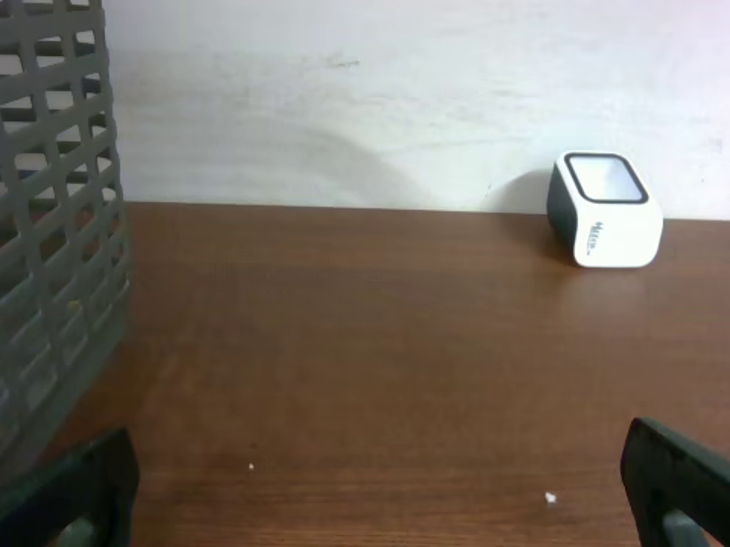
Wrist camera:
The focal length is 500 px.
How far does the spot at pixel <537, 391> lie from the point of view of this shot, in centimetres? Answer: Around 34.8 cm.
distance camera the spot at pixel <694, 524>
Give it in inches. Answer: I'd estimate 3.1 in.
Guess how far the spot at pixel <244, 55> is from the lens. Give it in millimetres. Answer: Around 545 mm.
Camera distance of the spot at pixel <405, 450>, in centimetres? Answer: I'd estimate 30.3 cm.
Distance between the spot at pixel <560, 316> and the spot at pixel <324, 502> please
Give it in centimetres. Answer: About 26.6 cm apart.
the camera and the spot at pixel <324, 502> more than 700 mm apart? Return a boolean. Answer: false
